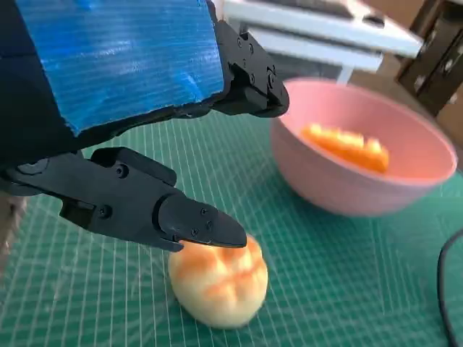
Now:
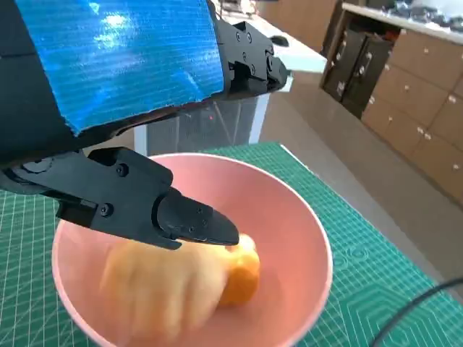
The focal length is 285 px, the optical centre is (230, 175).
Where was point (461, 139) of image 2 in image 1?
out of view
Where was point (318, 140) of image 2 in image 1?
hidden
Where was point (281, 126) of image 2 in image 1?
hidden
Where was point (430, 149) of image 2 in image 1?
out of view
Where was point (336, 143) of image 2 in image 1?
hidden
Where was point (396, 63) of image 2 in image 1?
out of view
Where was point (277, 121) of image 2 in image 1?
hidden
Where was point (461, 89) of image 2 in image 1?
out of view
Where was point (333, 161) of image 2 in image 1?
hidden
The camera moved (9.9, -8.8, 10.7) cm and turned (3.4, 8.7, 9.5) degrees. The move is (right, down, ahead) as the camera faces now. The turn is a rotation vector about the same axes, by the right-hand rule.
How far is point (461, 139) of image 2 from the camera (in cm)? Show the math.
Match in image 1: out of view, so can't triangulate
Depth by eye ≈ 185.1 cm
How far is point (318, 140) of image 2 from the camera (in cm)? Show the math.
Match in image 1: hidden, so can't triangulate
Depth by eye ≈ 233.4 cm
